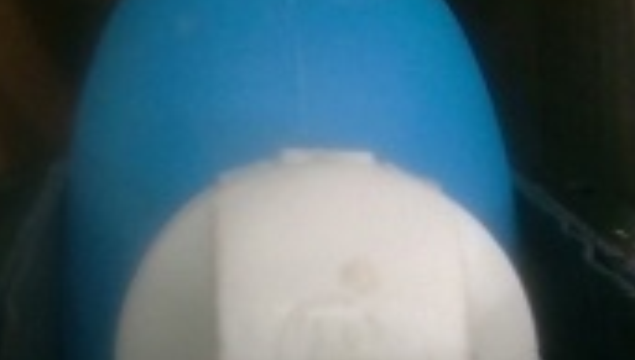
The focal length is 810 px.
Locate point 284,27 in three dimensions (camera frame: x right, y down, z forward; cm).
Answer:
(-0.4, -1.6, 8.8)

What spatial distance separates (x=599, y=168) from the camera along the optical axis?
0.320 ft

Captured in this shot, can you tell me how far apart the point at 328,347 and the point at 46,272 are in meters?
0.041

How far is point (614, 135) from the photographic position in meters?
0.093

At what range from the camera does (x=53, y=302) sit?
0.291ft

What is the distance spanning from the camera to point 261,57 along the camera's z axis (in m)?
0.086

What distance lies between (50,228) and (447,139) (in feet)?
0.147

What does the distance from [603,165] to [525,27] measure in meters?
0.042

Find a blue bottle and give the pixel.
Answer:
(280, 120)

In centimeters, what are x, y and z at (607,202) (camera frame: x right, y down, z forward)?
(3.1, 0.2, 9.3)

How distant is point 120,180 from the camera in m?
0.085

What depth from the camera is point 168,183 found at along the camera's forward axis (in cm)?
8.1

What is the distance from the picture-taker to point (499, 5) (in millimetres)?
141

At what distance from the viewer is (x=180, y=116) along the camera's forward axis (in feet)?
0.276
